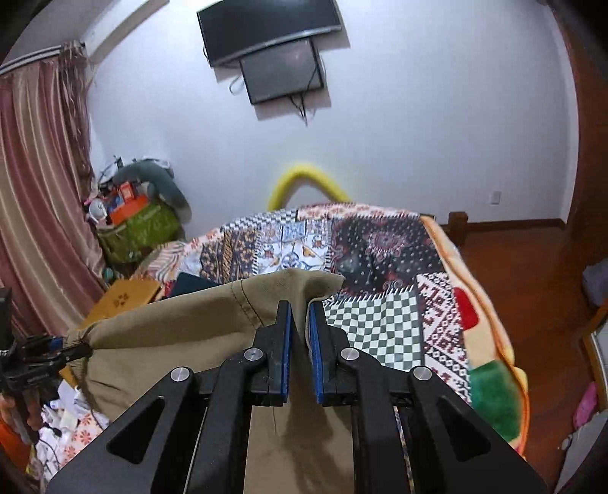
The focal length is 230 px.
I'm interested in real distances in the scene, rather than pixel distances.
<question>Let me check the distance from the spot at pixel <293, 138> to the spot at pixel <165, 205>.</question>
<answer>about 102.5 centimeters</answer>
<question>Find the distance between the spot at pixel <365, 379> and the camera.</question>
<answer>about 6.4 centimeters</answer>
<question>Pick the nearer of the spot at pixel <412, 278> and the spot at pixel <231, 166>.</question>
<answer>the spot at pixel <412, 278></answer>
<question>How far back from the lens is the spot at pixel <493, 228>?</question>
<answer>about 121.3 centimeters</answer>
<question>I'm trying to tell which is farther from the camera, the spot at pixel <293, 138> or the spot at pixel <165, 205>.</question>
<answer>the spot at pixel <165, 205></answer>
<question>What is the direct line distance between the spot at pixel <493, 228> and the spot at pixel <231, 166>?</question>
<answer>about 182.1 centimeters</answer>
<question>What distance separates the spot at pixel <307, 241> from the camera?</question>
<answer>about 59.5 centimeters</answer>
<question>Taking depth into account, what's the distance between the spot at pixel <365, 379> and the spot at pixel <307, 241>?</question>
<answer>about 53.5 centimeters</answer>
